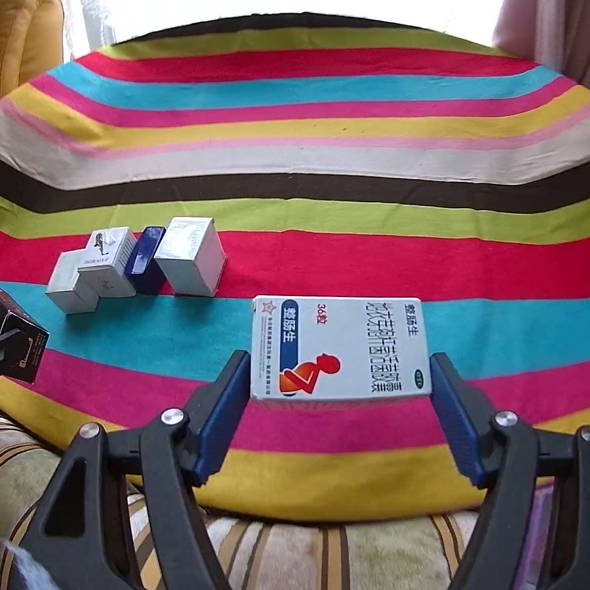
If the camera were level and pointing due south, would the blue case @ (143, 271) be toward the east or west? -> east
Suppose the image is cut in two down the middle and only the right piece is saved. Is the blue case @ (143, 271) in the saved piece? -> no
